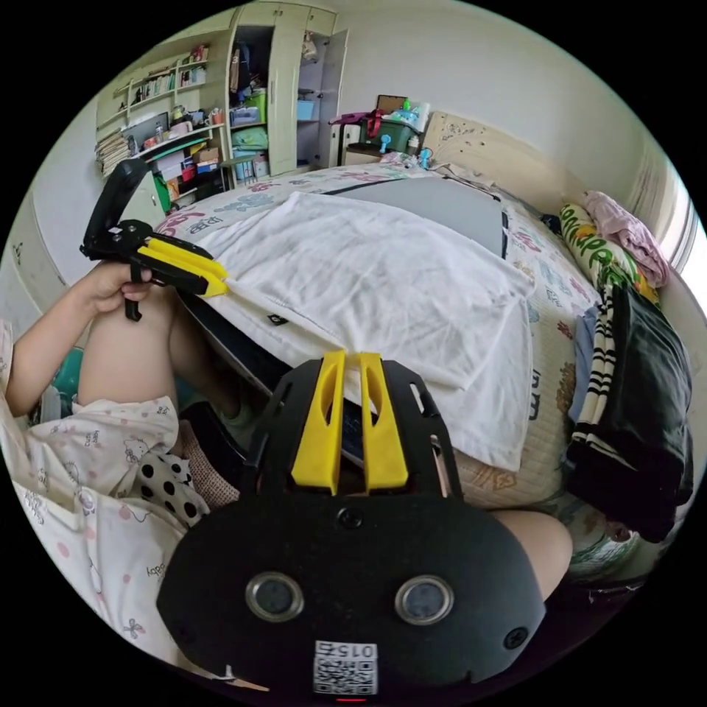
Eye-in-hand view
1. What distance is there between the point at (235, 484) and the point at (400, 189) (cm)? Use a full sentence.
The distance of the point at (235, 484) from the point at (400, 189) is about 185.1 cm.
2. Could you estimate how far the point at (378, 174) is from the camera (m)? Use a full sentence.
Measured from the camera, the point at (378, 174) is 1.479 m away.
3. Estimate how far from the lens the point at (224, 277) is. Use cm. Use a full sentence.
Measured from the camera, the point at (224, 277) is 45.6 cm away.
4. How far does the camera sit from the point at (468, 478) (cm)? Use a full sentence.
The point at (468, 478) is at a depth of 38.7 cm.
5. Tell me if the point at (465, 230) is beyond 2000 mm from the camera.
nope
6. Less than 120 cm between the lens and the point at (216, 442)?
yep
